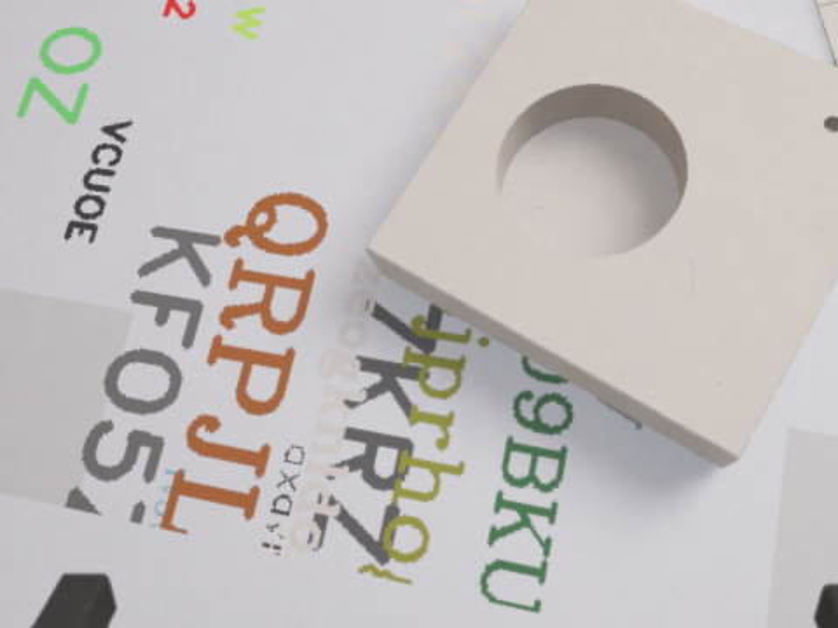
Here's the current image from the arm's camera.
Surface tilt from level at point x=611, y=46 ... 0°
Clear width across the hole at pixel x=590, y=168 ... 43 mm
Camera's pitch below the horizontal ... 72°
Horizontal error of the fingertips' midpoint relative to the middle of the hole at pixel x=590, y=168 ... 93 mm
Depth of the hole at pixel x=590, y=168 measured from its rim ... 16 mm
